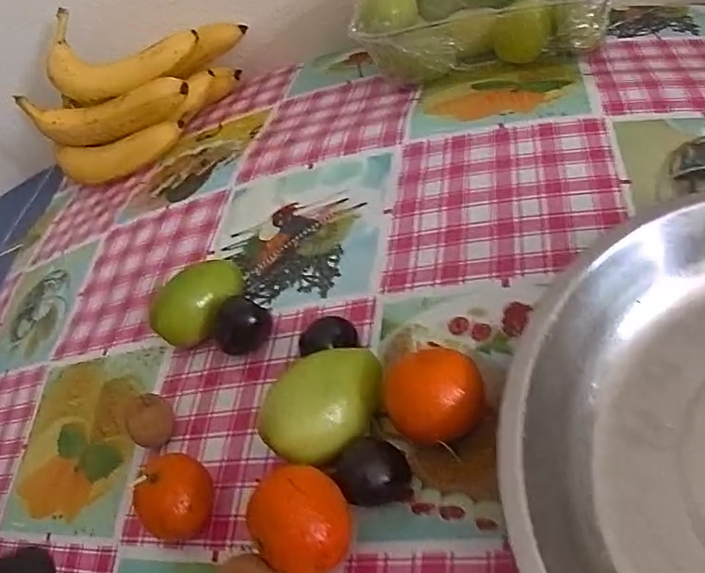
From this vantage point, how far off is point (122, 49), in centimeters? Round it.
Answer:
Roughly 55cm
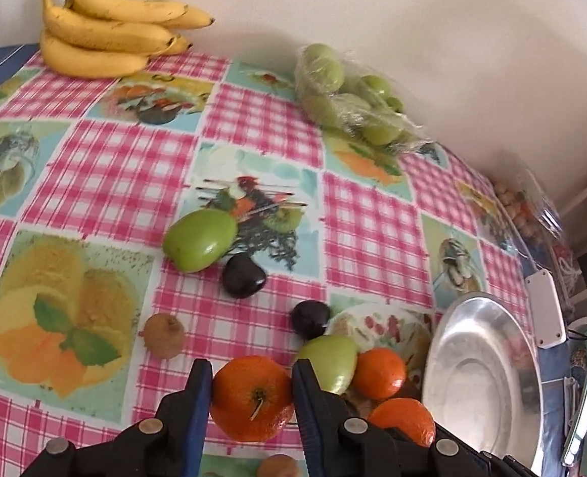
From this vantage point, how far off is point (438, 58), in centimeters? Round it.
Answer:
Roughly 38cm
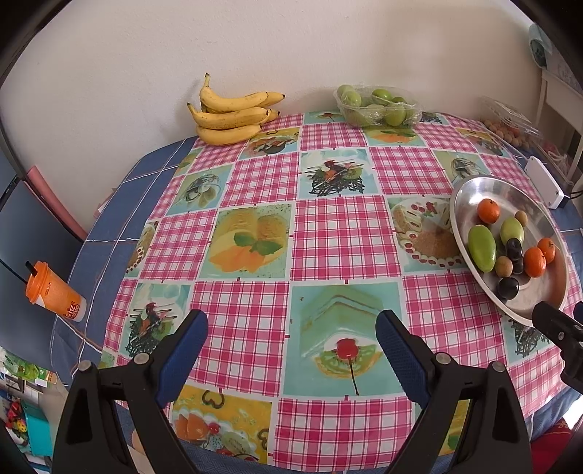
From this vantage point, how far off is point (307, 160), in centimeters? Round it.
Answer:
Roughly 36cm
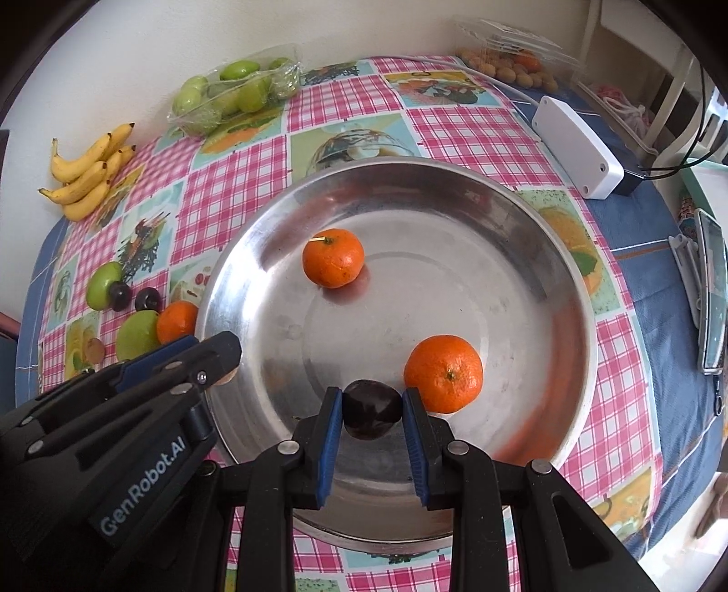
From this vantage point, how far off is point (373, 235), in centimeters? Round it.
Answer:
Roughly 19cm
